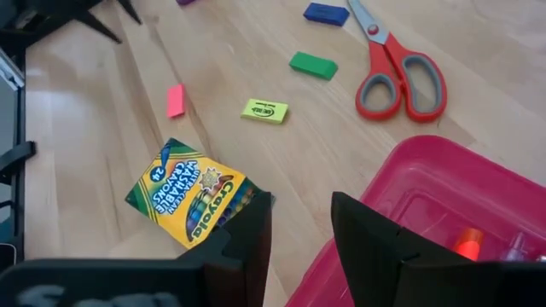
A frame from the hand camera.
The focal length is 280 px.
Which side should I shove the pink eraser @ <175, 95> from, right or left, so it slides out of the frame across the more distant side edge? left
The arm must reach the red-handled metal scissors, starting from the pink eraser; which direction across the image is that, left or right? right
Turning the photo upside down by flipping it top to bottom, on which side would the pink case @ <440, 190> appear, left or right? right
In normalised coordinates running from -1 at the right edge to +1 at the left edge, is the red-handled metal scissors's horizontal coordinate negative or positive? negative
